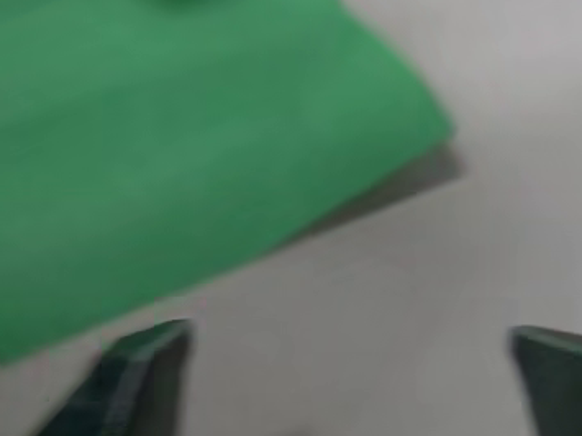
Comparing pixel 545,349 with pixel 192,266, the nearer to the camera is pixel 545,349.
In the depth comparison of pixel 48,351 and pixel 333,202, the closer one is pixel 48,351.
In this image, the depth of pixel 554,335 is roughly 9.6 cm.
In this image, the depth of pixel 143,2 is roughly 19.7 cm.
